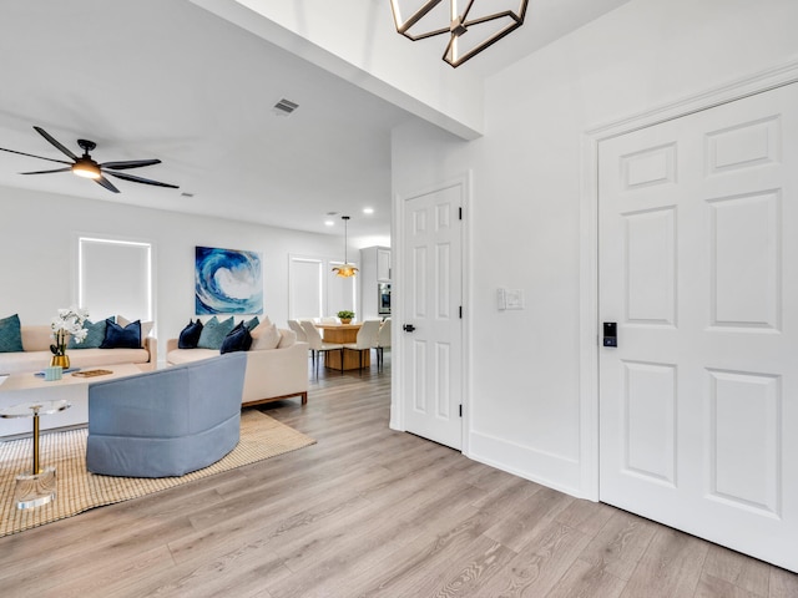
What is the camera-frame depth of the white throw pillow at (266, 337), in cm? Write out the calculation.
Edge pixels: (253, 337), (280, 337)
True size across the view ~ 29.7 cm
Apparent size = 280 - 253 = 27 px
Focal length ~ 370 px
Distance = focal length * true size / apparent size = 370 * 29.7 / 27 = 407.0 cm
